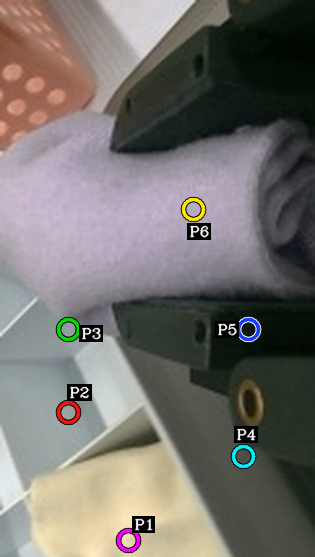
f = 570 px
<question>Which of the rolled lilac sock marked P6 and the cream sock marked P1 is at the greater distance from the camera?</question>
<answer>cream sock</answer>
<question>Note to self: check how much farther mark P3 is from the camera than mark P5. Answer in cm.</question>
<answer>18.3</answer>
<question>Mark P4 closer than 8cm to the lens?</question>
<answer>No.</answer>
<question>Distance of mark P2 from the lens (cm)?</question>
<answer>25.9</answer>
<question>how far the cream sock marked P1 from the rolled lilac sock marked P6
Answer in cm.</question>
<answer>14.7</answer>
